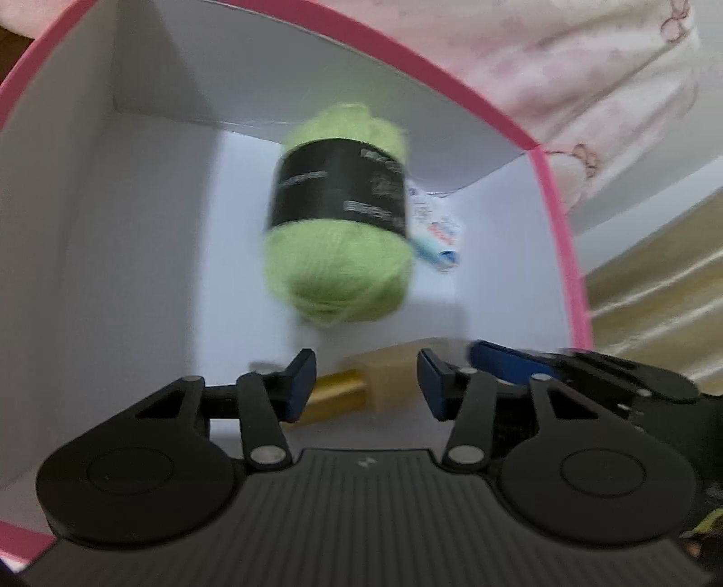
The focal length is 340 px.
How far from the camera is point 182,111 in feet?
0.531

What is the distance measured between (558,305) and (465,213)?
113 mm

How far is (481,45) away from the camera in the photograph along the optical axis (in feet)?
0.567

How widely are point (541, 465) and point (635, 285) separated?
626mm

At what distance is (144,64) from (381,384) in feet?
0.674

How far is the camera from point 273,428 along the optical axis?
0.230ft

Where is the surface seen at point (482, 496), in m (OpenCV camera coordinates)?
(0.021, 0.039, 0.049)

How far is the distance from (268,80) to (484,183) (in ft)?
0.595

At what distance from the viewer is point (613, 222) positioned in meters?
0.674

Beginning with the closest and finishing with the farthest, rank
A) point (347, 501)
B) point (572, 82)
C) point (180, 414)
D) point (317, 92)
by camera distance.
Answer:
point (347, 501) → point (180, 414) → point (317, 92) → point (572, 82)

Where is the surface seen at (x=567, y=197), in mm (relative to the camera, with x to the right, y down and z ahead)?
(199, -80, 280)

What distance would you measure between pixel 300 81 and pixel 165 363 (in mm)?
159

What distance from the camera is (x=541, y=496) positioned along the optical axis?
0.149 feet

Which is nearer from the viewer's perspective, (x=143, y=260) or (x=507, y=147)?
(x=143, y=260)

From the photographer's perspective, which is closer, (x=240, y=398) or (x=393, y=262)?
(x=240, y=398)

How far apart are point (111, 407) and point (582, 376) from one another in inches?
9.21

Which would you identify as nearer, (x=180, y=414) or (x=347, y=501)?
(x=347, y=501)

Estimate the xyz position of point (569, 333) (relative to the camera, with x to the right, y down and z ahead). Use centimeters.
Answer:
(12.9, 3.3, 18.2)

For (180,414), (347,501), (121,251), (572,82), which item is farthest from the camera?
(572,82)

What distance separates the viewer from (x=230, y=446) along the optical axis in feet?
0.462

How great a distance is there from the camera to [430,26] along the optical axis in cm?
16.2

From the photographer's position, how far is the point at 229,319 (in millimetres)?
165

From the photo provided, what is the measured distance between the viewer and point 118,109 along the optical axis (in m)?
0.142
